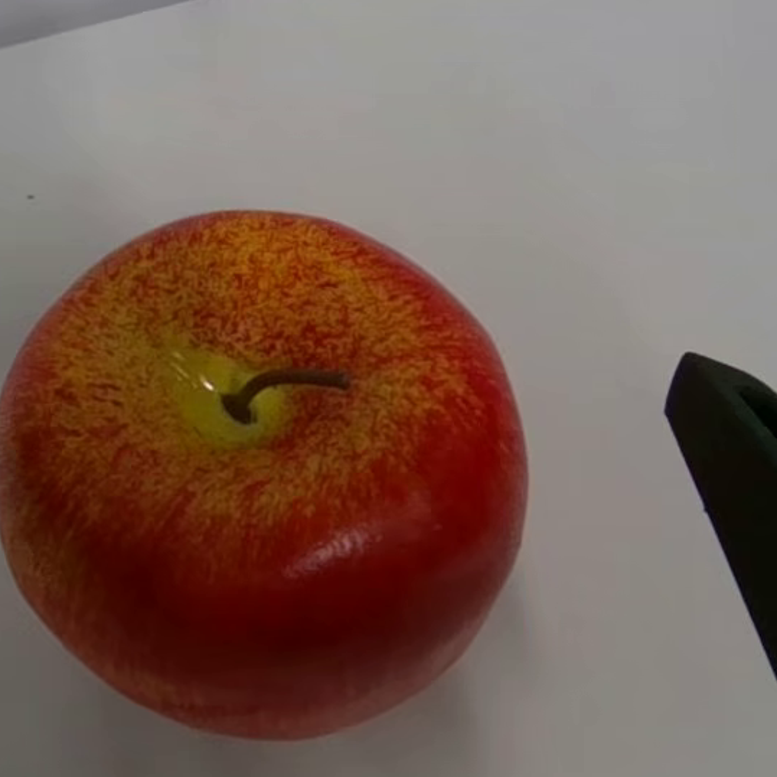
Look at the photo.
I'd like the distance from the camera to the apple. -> 12.0 cm.
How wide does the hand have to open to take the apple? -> 7.7 cm.
